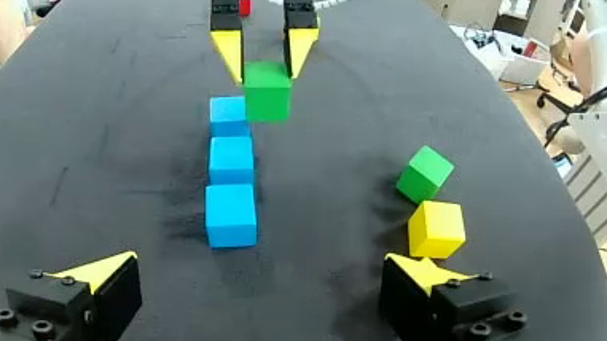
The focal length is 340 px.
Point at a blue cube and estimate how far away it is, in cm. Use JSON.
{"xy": [231, 215], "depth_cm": 20.0}
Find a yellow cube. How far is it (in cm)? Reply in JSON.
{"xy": [432, 228], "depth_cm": 19.3}
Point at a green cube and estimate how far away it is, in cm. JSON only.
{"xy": [429, 168], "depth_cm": 22.9}
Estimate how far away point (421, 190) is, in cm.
23.1
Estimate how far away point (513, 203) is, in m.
0.24
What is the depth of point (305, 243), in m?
0.22
